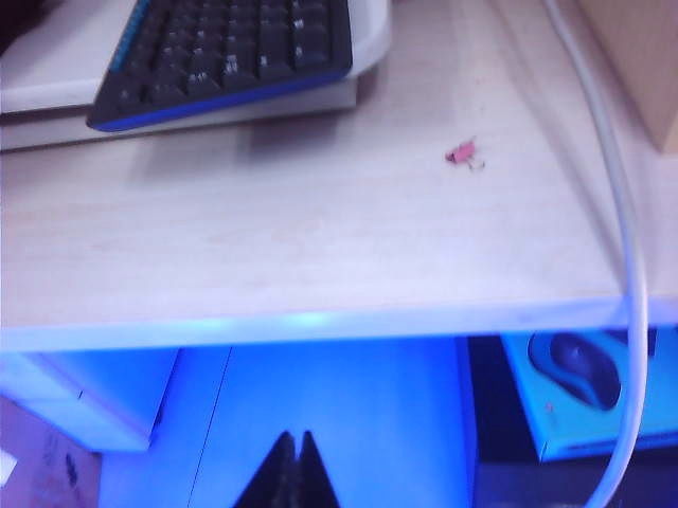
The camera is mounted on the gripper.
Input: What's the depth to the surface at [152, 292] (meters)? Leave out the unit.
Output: 0.259
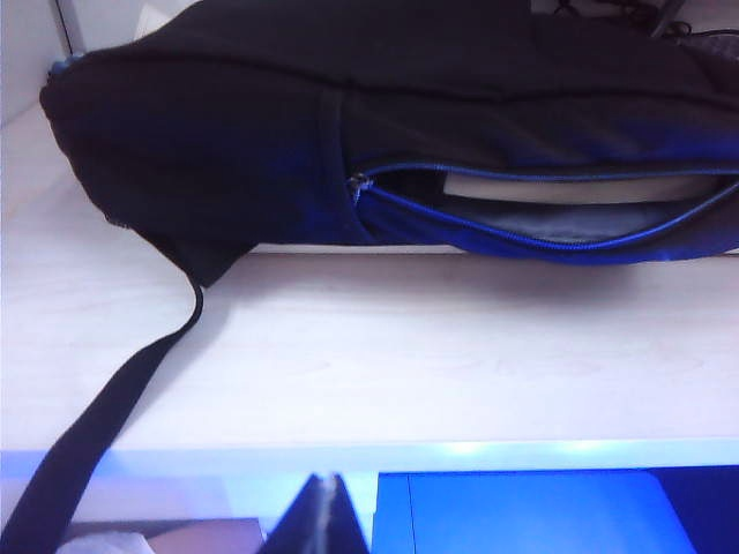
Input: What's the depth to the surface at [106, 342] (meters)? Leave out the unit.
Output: 0.303
